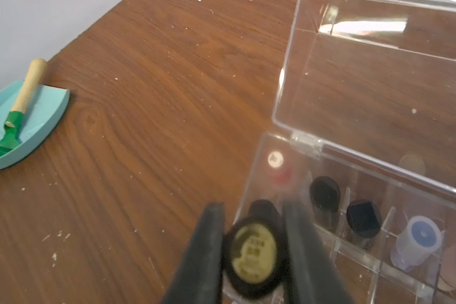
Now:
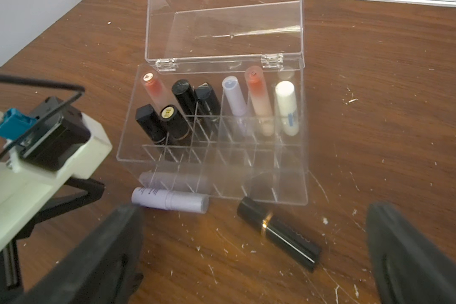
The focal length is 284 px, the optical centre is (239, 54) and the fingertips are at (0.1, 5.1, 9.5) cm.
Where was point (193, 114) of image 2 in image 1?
[333, 234]
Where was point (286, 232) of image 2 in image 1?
out of view
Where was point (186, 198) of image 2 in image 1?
out of view
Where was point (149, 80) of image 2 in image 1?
[277, 167]
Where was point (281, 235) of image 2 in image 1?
out of view
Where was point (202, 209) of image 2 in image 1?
out of view
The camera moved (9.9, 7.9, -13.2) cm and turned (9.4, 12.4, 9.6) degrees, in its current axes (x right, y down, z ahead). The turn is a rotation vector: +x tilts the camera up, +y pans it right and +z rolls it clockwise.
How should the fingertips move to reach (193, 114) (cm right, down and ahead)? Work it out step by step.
Same point in image 1: (333, 234)
Lens distortion: small
With the camera's turn undone = (333, 234) rotated by (-9.4, -12.4, -9.6) degrees = (309, 278)
Shift in y = 278 - 114 = 164 px
Pixels from centre = 278 - 54 = 224 px
Depth = (focal length · move down - pixels from centre · move ahead) / shift = (284 · 7.9 - 224 · (-13.2)) / 164 = (2243.6 - (-2956.8)) / 164 = 5200.4 / 164 = 31.7 cm
Right of the camera ≈ -5.1 cm
Down from the camera ≈ 6.2 cm
Offset = (right, down, depth) - fingertips = (-5.1, 6.2, 31.7) - (0.1, 5.1, 9.5) = (-5.2, 1.1, 22.2) cm
Is that point where the fingertips would close? no
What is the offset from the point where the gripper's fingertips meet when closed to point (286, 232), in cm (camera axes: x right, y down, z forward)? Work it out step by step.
Same point in image 1: out of view, so can't triangulate
Depth by eye ≈ 25.3 cm
Right of the camera ≈ 4.2 cm
Down from the camera ≈ 14.8 cm
Offset = (right, down, depth) - fingertips = (4.2, 14.8, 25.3) - (0.1, 5.1, 9.5) = (4.1, 9.7, 15.8) cm
Is that point where the fingertips would close? no
